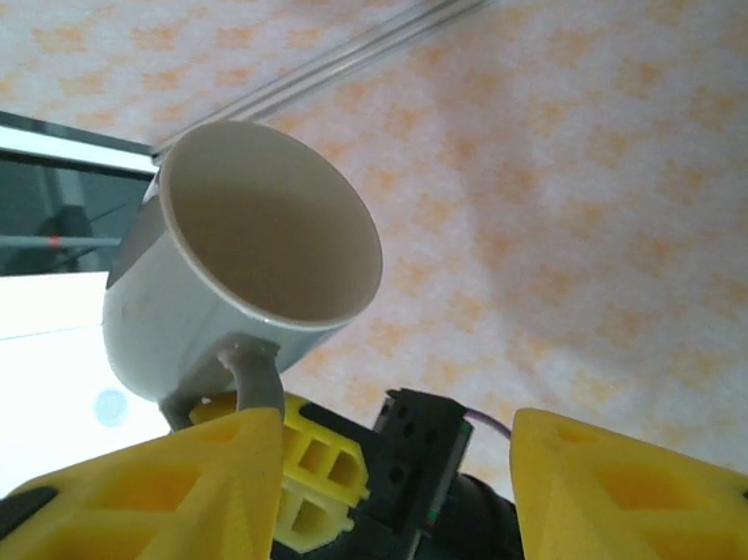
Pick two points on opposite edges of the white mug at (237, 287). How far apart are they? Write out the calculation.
Physical size ~ 10.2 cm
Edges: (182, 398), (309, 148)
Apparent size = sqrt((309 - 182)**2 + (398 - 148)**2) = 280 px
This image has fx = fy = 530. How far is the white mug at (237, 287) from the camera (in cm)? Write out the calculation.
Distance = focal length * physical size / apparent size = 530 * 10.2 / 280 = 19.3 cm
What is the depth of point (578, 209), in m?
0.673
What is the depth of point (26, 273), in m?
2.098
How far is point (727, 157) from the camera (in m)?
0.617
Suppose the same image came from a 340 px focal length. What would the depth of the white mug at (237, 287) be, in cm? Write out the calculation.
Distance = focal length * physical size / apparent size = 340 * 10.2 / 280 = 12.4 cm
